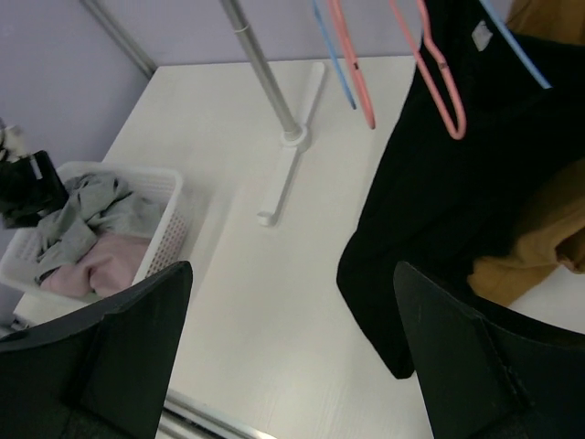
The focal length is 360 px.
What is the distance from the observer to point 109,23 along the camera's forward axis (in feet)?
2.824

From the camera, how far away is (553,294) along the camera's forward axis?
0.444 m

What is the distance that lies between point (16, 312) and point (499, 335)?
93.9 cm

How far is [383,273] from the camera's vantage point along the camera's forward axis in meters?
0.493

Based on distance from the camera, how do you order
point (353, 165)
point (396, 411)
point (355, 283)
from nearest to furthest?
point (396, 411) < point (355, 283) < point (353, 165)

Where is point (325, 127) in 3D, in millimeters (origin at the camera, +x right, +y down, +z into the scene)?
(57, -183, 685)

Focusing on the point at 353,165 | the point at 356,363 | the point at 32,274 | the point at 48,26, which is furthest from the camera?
the point at 48,26

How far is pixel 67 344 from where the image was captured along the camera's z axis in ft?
0.228

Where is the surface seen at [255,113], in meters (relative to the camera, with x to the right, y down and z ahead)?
(-0.087, -0.235, 0.767)

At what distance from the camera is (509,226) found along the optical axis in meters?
0.363

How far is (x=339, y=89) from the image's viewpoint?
717 mm

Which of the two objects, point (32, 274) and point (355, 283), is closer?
point (355, 283)

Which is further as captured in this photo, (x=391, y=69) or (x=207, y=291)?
(x=391, y=69)

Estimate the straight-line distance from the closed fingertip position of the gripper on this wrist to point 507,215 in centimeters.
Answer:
29.4

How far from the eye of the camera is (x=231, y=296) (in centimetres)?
59.3

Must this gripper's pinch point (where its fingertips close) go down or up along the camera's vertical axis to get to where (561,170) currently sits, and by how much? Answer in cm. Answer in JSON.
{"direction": "up", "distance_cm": 6.5}

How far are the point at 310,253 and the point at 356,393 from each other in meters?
0.215

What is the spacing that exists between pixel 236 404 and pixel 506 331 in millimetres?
516

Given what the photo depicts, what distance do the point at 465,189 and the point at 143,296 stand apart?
34.6 cm

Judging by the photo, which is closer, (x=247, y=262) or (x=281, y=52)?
(x=247, y=262)

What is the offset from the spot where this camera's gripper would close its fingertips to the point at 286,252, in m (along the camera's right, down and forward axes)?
(-0.014, 0.029, 0.445)

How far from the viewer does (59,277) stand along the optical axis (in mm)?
577

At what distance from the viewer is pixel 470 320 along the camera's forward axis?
0.086 m

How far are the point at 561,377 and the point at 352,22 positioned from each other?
74.0 centimetres

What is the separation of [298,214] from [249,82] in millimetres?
383

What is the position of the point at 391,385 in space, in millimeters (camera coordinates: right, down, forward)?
(123, 209, 460)

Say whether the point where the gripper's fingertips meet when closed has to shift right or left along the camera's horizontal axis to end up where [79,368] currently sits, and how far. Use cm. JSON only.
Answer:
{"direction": "left", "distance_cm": 4.3}
